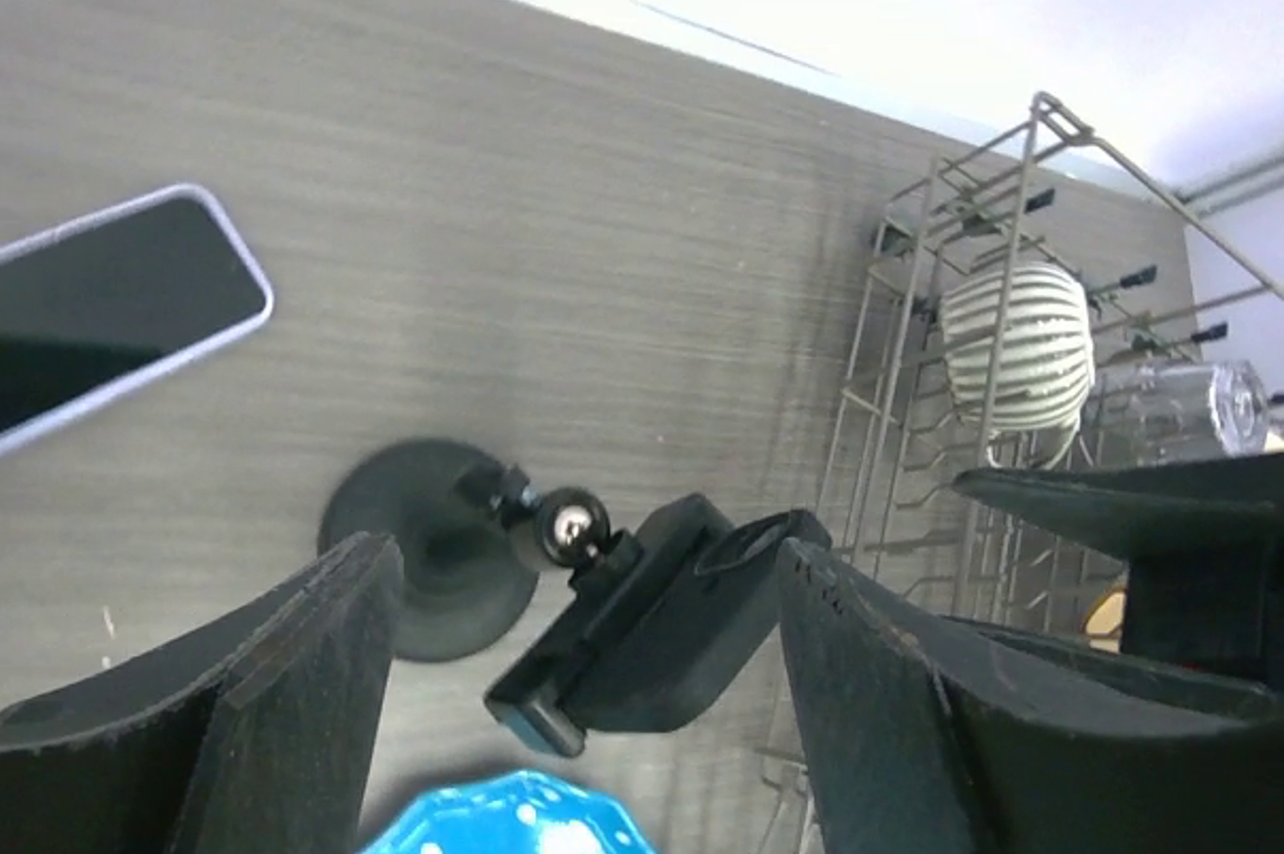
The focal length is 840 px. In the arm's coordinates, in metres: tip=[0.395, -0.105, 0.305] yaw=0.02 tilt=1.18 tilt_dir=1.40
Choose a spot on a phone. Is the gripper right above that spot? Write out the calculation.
Phone: at (47, 326)
Where the gripper would land: (343, 626)
Offset right in the picture ≈ -0.137 m
Offset up in the picture ≈ 0.124 m
Picture right, in the arm's axes = (cos(yaw), sin(yaw)) = (cos(0.02), sin(0.02)) = (1.000, 0.020)
Picture up, in the arm's axes = (-sin(yaw), cos(yaw)) = (-0.020, 1.000)
Move = offset right * picture right + offset up * picture up = -0.137 * (1.000, 0.020) + 0.124 * (-0.020, 1.000) = (-0.139, 0.121) m
Goal = tip + move = (0.395, -0.105) + (-0.139, 0.121) = (0.256, 0.016) m
Distance to move = sqrt((-0.139)^2 + 0.121^2) = 0.184 m
Lined up (within 0.02 m)? 0.184 >= 0.02, so no
